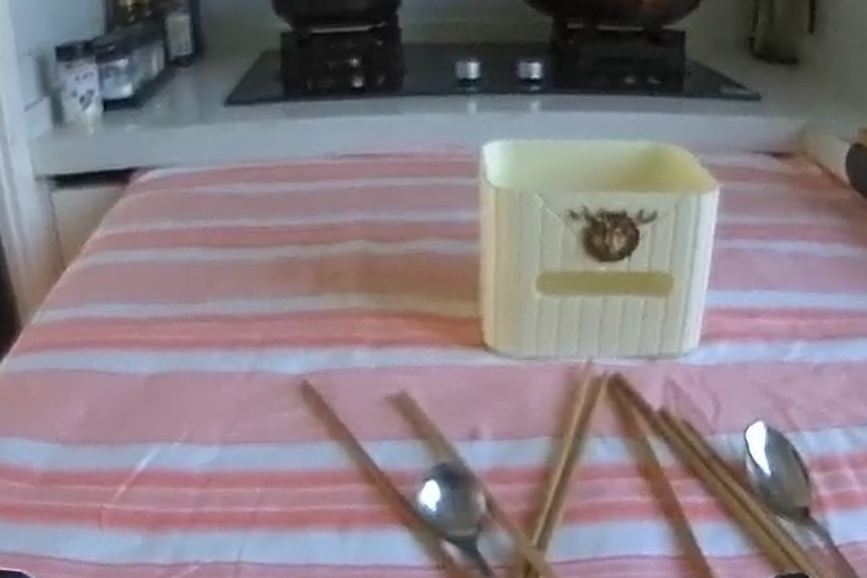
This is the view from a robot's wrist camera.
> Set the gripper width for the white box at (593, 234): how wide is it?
16.0 centimeters wide.
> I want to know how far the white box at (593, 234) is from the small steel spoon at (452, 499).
approx 21.0 centimeters
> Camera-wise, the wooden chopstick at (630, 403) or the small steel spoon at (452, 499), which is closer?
That would be the small steel spoon.
